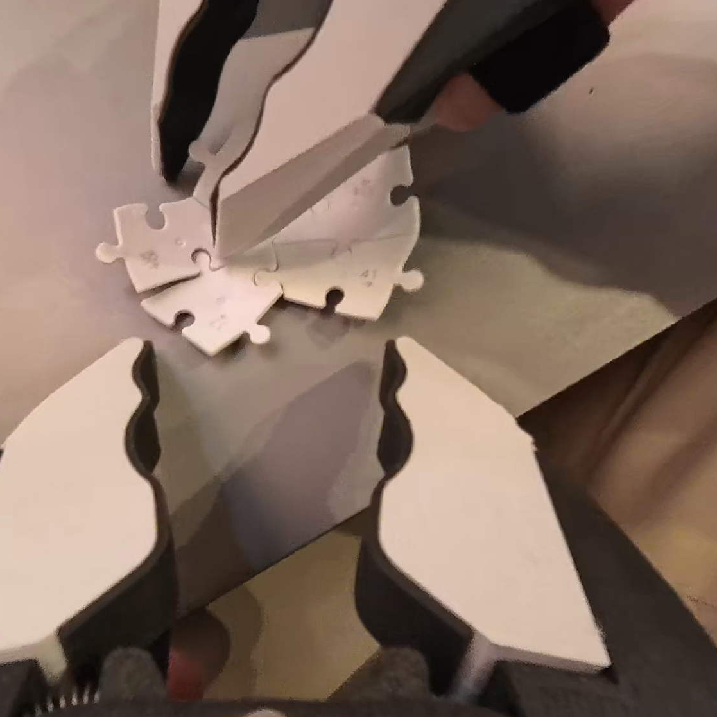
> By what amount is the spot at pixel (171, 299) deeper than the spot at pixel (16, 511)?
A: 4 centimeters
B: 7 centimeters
B
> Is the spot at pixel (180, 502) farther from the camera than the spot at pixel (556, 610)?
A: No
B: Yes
B
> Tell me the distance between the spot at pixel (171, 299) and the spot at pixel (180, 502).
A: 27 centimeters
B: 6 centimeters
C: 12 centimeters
B
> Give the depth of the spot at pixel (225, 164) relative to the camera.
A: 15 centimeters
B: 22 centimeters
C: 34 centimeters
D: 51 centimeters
A
